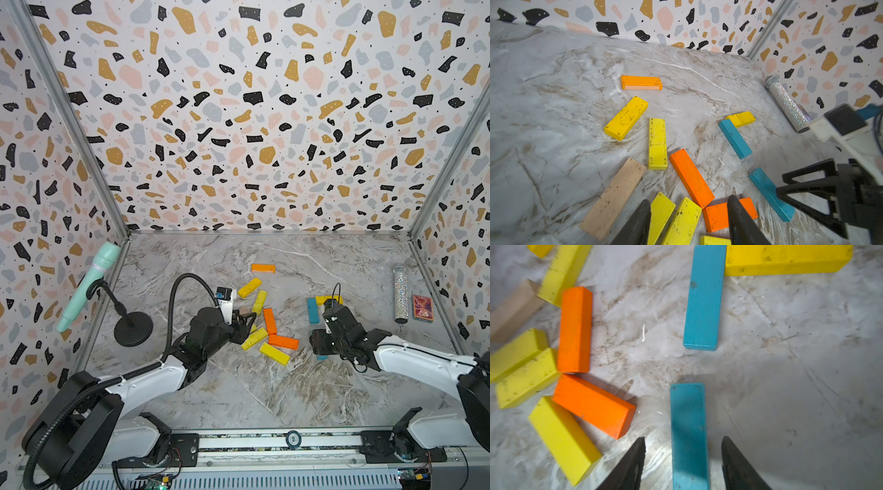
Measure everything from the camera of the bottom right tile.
### Moving forward 10 centimeters along where it's aimed, does the hand stay short of the yellow plank near (783, 259)?
no

### Moving forward 1 centimeter along where it's aimed, does the hand stay short of the teal plank near (688, 414)?
yes

### Measure how far the yellow plank near (783, 259) sits above or below the gripper's centerline in the wrist view. Measure in centimetres. Roughly is fine.
up 11 centimeters

### Sideways, where's the yellow plank near (783, 259) compared to the fingertips, in centimetres? Roughly is fine.
right 8 centimeters

